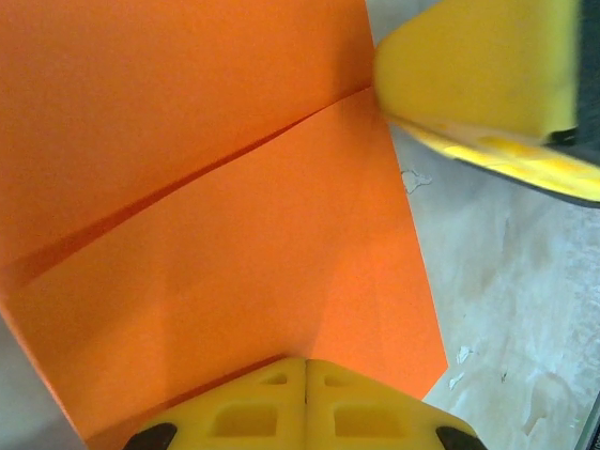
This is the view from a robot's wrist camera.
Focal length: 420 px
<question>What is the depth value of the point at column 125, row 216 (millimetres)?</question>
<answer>69 millimeters.</answer>
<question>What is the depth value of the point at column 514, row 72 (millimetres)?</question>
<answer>70 millimeters.</answer>
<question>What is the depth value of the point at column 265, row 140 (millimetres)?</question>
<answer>88 millimeters.</answer>
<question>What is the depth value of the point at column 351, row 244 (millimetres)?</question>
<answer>104 millimeters.</answer>
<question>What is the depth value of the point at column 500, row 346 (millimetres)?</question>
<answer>178 millimeters.</answer>
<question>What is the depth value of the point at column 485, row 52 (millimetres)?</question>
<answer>73 millimeters.</answer>
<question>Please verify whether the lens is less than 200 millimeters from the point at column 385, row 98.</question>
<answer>yes</answer>
